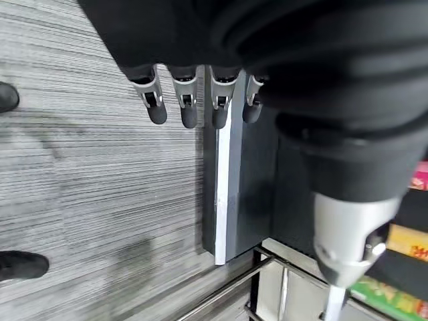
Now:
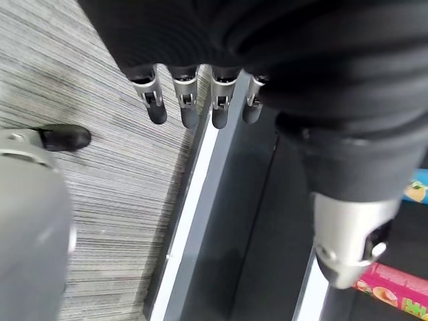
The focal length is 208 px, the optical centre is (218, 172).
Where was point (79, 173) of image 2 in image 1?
[121, 154]
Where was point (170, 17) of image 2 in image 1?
on the gripper
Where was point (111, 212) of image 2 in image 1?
[156, 180]
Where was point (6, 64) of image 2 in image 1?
[18, 69]
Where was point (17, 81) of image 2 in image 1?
[35, 83]
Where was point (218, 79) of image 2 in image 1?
on the gripper
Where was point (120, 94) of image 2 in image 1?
hidden
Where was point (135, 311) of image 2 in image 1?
[197, 248]
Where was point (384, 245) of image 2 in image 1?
on the gripper
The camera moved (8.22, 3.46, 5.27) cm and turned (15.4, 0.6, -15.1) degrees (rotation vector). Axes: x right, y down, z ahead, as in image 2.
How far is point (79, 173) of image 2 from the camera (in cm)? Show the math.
Same point in image 1: (121, 154)
Lens distortion: small
Without the rotation = (121, 154) rotated by (-15.4, -0.6, 15.1) degrees = (119, 184)
Disparity in x = 119 - 79 = 40 px
Pixels from centre = 119 - 218 = -99 px
Depth = (focal length * move right - pixels from centre * move ahead) / disparity = (208 * 8.22 - (-99) * 5.27) / 40 = (1709.76 - (-521.73)) / 40 = 2231.49 / 40 = 55.8 cm
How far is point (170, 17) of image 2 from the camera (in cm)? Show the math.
Same point in image 1: it moves with the camera, so can't triangulate
Estimated depth ~ 6.2 cm
